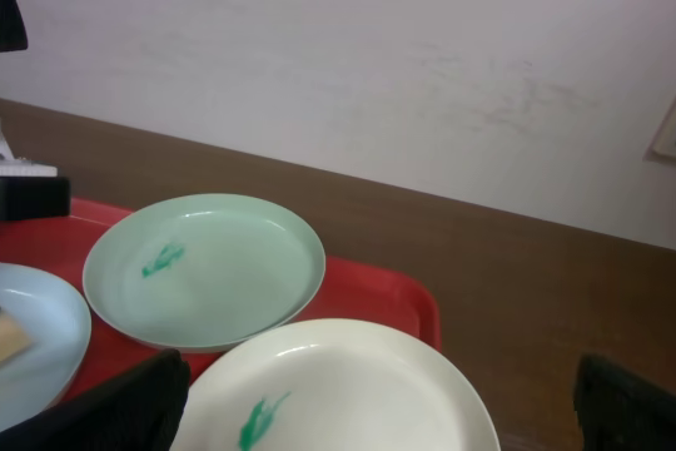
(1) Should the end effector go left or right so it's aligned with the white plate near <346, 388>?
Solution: Left, that's it.
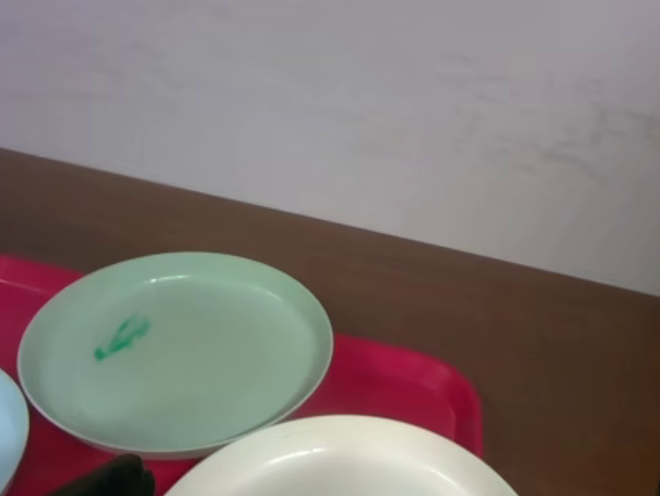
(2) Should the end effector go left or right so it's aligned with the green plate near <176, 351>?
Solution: Left, that's it.
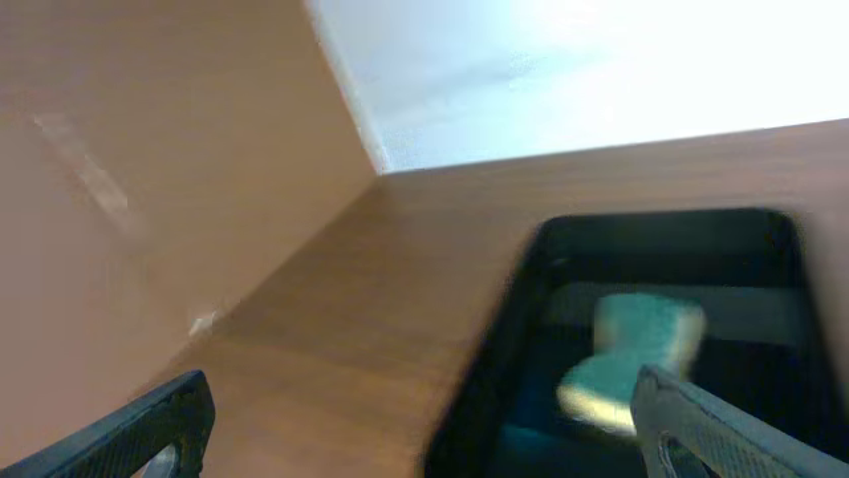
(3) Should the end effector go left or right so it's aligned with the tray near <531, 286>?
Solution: Right, that's it.
